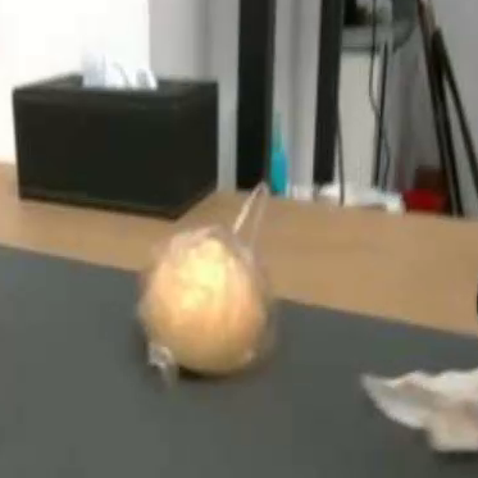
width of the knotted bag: 80 mm.
